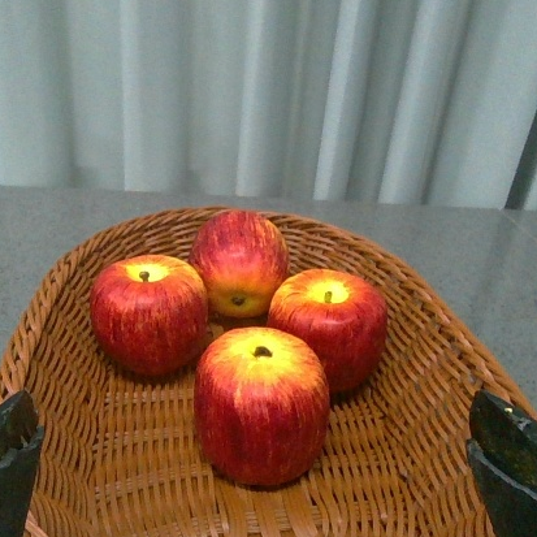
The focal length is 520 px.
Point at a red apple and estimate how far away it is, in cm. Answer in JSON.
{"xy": [332, 308], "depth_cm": 28.2}
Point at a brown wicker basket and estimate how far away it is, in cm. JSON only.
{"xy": [133, 515], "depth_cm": 23.8}
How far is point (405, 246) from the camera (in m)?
0.536
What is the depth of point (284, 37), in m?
0.575
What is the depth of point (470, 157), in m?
0.634
